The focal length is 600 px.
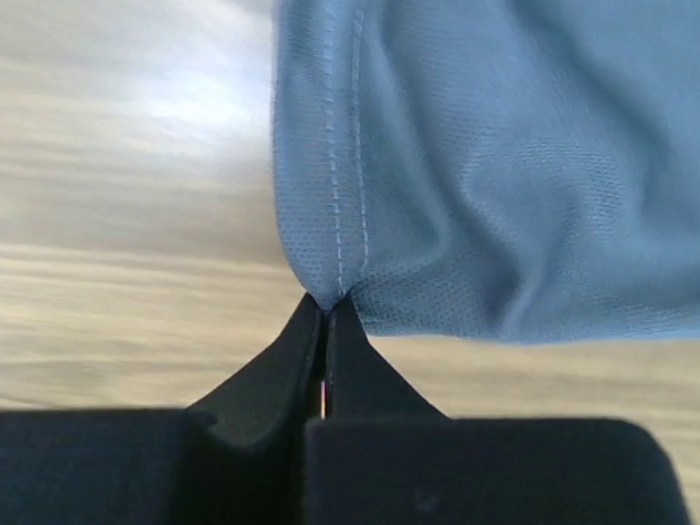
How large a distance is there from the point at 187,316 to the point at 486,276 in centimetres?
9.3

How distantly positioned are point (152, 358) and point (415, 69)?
0.420 feet

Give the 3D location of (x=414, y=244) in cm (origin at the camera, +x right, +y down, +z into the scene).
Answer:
(1.8, -0.5, 16.4)

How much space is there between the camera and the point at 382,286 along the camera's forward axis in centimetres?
16.6

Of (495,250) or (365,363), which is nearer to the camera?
(365,363)

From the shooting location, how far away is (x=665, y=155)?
14.8 cm

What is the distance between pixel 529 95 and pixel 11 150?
0.459ft

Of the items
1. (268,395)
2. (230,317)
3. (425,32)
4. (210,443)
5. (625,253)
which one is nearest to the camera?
(210,443)

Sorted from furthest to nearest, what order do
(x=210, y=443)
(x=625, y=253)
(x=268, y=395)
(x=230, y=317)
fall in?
1. (x=230, y=317)
2. (x=625, y=253)
3. (x=268, y=395)
4. (x=210, y=443)

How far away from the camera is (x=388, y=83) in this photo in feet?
0.479

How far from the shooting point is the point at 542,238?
160 millimetres

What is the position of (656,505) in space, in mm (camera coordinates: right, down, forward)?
(16, 13, 31)

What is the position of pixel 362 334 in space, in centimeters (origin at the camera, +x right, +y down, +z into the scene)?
(0.2, 1.4, 11.6)

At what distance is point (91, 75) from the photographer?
0.152m

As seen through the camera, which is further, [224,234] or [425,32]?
[224,234]

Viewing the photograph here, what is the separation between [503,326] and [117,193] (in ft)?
0.383

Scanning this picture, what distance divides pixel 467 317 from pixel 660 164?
2.56 inches

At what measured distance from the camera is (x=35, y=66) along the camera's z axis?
0.152 m

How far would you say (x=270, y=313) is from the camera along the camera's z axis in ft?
0.615

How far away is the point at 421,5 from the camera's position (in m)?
0.136

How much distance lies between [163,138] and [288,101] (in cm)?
3.7

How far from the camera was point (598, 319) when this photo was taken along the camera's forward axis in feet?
0.562
